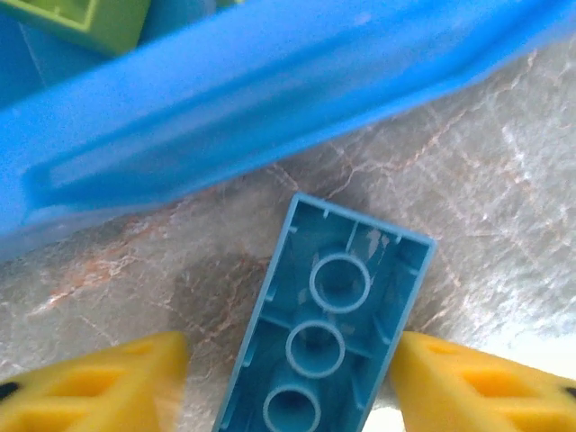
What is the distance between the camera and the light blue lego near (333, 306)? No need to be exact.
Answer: 8 centimeters
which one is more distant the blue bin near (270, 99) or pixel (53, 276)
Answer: pixel (53, 276)
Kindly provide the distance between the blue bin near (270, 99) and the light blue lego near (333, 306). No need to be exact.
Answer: 5 centimeters
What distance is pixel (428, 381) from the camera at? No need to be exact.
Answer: 7 centimeters
